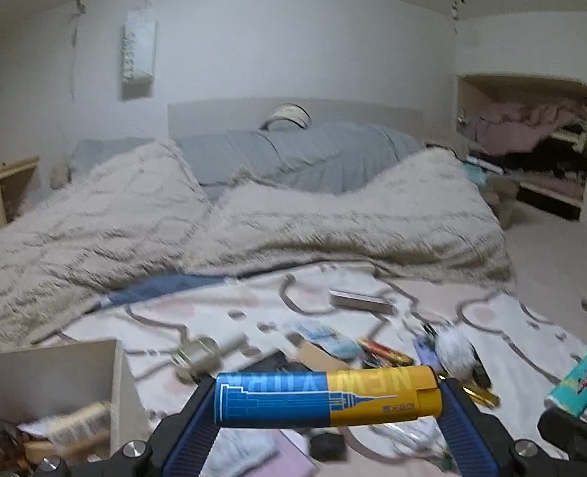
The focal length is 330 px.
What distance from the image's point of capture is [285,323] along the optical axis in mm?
457

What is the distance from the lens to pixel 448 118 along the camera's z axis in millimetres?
1499

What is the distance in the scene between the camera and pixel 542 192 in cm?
109.8

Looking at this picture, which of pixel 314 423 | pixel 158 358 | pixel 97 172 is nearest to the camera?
pixel 314 423

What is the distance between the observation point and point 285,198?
787 millimetres

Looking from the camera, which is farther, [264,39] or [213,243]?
[264,39]

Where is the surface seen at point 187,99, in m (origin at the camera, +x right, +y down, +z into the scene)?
(-0.404, -0.539, 1.114)

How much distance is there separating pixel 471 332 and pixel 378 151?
76.0cm

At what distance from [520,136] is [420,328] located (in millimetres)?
1219

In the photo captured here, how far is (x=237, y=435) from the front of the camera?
25.0 cm

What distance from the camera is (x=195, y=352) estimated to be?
1.212 feet

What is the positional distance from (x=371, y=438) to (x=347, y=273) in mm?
317

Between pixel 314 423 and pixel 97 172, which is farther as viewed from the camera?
pixel 97 172

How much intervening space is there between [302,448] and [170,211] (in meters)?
0.615

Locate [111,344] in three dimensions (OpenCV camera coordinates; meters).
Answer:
(-0.177, 0.091, 0.264)

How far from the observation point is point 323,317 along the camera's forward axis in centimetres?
46.9

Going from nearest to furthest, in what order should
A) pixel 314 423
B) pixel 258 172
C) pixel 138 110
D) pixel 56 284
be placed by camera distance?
pixel 314 423 → pixel 56 284 → pixel 258 172 → pixel 138 110

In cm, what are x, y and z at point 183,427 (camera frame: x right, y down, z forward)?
(-3.3, 5.1, 7.6)

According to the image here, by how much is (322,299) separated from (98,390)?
356 millimetres

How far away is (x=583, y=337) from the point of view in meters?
0.371

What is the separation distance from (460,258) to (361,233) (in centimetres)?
20.0

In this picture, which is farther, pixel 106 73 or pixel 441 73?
pixel 441 73

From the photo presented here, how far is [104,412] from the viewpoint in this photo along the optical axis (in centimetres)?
20.0
